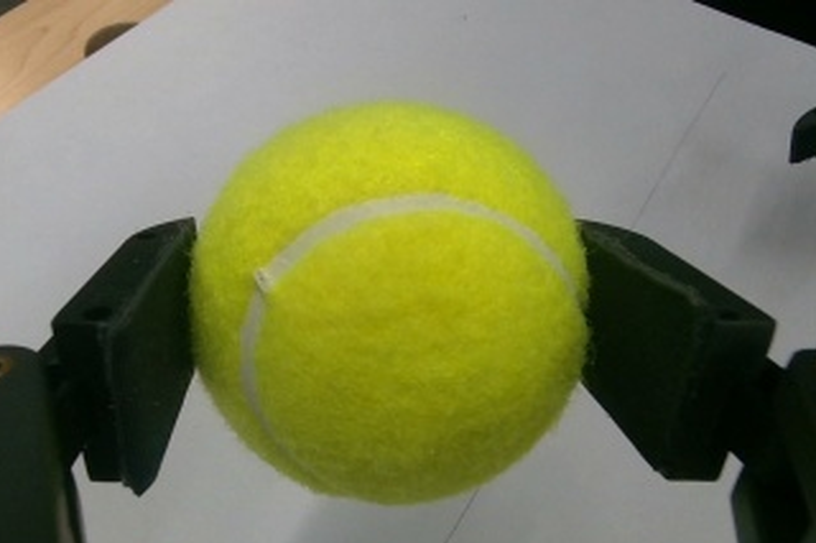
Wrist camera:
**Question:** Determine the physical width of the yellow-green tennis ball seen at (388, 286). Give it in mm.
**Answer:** Best guess: 66 mm.

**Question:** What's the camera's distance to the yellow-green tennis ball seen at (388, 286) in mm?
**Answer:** 79 mm.

